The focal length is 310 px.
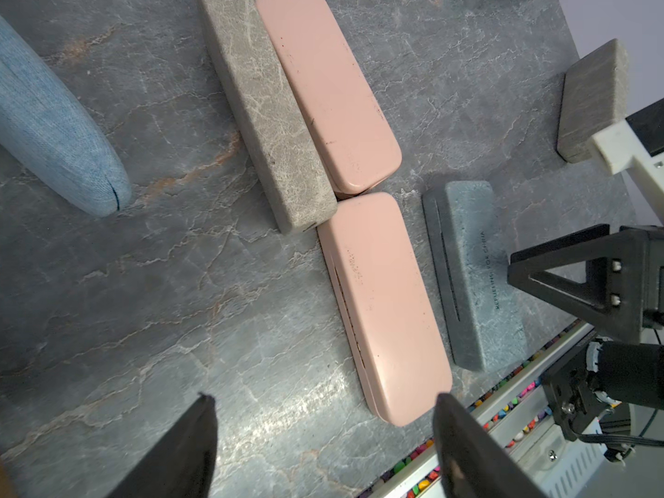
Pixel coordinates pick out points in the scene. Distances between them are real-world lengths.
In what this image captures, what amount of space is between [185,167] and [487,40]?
0.412 metres

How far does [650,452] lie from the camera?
42.8 cm

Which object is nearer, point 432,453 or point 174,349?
point 174,349

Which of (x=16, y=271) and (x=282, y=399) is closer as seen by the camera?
(x=16, y=271)

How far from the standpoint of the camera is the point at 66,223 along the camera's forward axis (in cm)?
18.2

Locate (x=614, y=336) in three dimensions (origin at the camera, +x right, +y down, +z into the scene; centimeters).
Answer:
(18.4, 5.3, 21.6)

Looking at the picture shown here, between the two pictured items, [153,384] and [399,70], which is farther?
[399,70]

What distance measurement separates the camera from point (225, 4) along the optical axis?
6.94 inches

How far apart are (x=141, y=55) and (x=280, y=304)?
198 millimetres

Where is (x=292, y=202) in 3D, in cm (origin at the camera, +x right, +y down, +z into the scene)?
(-2.4, -2.6, 18.4)

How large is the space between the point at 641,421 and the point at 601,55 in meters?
0.460

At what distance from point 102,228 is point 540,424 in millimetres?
436

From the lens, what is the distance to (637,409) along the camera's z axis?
432mm

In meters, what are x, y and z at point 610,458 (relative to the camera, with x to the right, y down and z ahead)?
(0.322, 0.227, 0.389)

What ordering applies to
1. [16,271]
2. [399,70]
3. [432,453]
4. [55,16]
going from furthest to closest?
1. [399,70]
2. [432,453]
3. [55,16]
4. [16,271]

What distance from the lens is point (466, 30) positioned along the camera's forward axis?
15.32 inches

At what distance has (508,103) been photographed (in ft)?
1.331

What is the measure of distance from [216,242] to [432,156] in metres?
0.233

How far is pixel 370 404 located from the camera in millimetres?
249

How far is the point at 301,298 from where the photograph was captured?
244 millimetres

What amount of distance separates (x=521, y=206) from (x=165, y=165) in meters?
0.384

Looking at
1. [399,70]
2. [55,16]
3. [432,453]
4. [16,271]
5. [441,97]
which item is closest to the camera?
[16,271]

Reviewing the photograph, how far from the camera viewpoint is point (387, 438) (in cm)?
26.1
